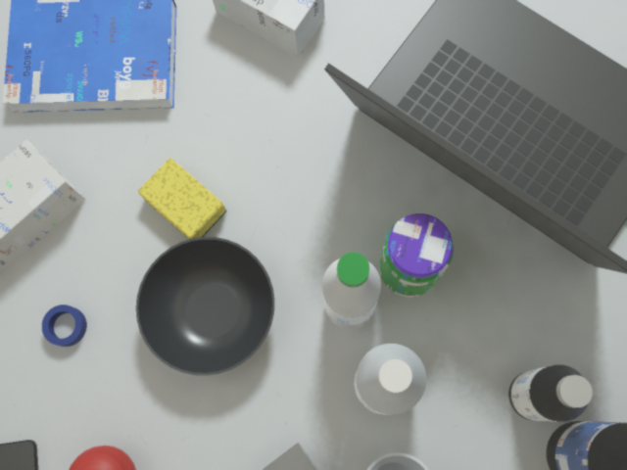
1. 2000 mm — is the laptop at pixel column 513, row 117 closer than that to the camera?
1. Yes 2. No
1
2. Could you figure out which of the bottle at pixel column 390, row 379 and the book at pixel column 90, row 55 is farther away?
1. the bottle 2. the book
2
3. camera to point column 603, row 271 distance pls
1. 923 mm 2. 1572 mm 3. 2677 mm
1
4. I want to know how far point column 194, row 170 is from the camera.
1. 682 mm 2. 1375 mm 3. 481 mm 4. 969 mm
4
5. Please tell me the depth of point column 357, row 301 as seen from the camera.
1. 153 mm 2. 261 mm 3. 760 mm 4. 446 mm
3
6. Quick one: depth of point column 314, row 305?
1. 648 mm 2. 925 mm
2
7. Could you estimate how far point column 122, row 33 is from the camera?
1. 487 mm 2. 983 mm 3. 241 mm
2
